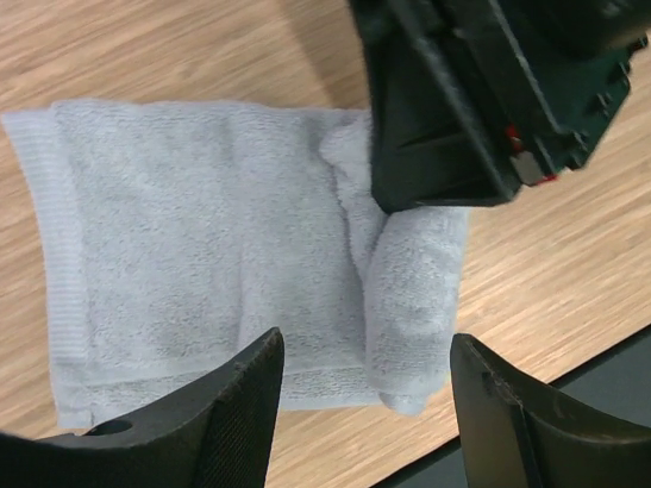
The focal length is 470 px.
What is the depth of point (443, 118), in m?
0.149
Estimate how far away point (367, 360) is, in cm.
20.8
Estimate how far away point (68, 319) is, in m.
0.198
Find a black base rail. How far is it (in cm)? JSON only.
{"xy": [619, 405], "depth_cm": 25.7}
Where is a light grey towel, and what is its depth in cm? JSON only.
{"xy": [202, 274], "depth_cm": 20.7}
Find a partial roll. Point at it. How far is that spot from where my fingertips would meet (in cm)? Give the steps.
Where the fingertips would meet: at (371, 345), depth ≈ 14.9 cm
Partial roll: at (411, 298), depth ≈ 19.4 cm
Ahead = object depth - fingertip depth = 19.4 - 14.9 = 4.5 cm
Right of the fingertips ≈ 1.5 cm
Down from the fingertips ≈ -1.4 cm
Total distance = √(ahead² + right² + down²) = √(4.5² + 1.5² + (-1.4)²) = 4.9 cm
